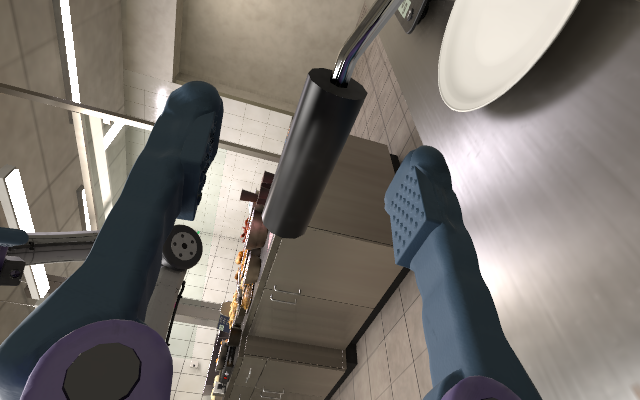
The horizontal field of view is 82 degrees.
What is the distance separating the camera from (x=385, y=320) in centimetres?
250.3

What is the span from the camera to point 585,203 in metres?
0.21

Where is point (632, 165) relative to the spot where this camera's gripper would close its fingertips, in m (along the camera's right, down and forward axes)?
(0.167, -0.001, 0.058)

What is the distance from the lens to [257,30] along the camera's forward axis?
6249 mm

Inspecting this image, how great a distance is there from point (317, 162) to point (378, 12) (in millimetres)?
53

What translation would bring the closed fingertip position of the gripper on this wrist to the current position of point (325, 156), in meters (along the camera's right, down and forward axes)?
(0.005, 0.002, 0.000)

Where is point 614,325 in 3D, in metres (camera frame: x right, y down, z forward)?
(0.147, 0.062, 0.183)

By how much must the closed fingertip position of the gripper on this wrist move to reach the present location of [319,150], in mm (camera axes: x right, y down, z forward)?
(3, 0, -3)

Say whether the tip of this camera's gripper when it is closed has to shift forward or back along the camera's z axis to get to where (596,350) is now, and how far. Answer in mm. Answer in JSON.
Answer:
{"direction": "forward", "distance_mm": 54}

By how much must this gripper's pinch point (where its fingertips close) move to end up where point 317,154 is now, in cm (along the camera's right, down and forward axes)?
(0.2, 0.1, -0.2)

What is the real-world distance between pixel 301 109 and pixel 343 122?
0.051 ft

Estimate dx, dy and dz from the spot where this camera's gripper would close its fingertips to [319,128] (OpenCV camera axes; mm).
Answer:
(3, -7, -8)

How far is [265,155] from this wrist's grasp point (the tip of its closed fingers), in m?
2.28

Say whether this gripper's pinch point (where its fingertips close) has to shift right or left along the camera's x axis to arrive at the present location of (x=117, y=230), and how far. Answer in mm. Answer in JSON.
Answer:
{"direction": "left", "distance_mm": 37}

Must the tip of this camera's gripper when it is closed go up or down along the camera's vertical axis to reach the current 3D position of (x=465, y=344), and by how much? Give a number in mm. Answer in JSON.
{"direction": "down", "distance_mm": 49}

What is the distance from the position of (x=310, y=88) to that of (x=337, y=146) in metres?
0.02

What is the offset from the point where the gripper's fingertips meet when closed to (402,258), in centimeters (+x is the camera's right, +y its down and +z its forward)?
(2.9, 3.6, -1.8)

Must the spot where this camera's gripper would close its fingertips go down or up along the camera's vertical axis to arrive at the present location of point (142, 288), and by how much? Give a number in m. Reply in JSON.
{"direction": "down", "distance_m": 0.034}

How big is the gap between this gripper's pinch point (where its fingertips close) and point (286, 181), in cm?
1.7

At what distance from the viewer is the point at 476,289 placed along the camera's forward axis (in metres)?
0.09
